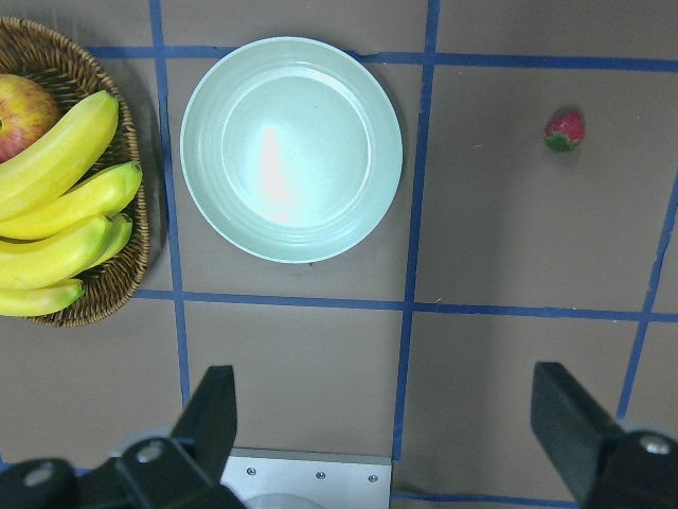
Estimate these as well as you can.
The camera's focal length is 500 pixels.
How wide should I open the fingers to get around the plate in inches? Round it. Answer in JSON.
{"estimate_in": 8}
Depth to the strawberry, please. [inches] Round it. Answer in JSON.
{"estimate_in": 16}
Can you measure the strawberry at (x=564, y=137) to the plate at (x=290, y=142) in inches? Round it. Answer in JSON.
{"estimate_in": 9}
